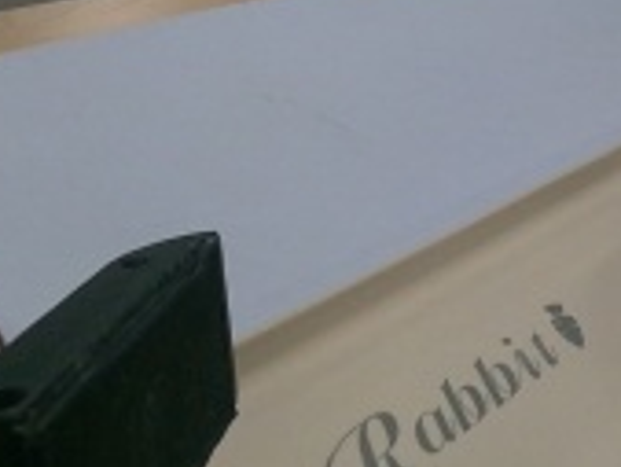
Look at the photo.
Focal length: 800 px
[request] How much distance separates the camera from point (5, 259)? A rough figure will do. Answer in a sentence.
[reply] It's 277 mm away.
[request] whats closer to the camera point (560, 325) or point (104, 406)
Answer in a sentence.
[reply] Point (104, 406) sits closer.
[request] depth from camera for point (90, 56)
A rough figure will do. Tell me briefly.
[reply] Around 392 mm.
